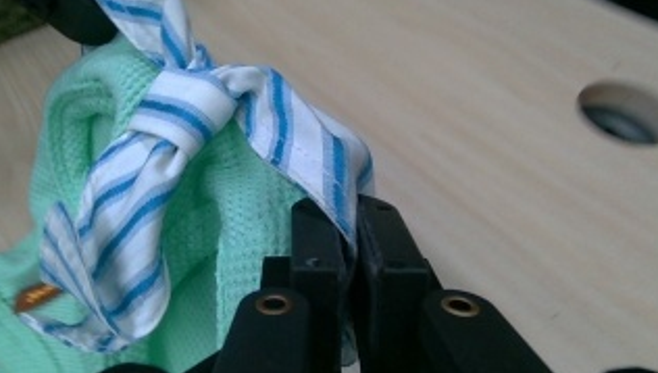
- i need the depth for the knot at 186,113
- 8.6cm.
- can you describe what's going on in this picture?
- a black gripper is holding one end of a white and blue striped strip of cloth that's tied in a knot. mint green knitted fabric sits beneath it on a pale wood-look surface, and there's a round hole in the surface over on the right.
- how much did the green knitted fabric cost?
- i can't tell what it cost from a photo.
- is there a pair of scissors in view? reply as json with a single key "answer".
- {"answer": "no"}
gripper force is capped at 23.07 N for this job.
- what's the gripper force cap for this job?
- 23.07 N
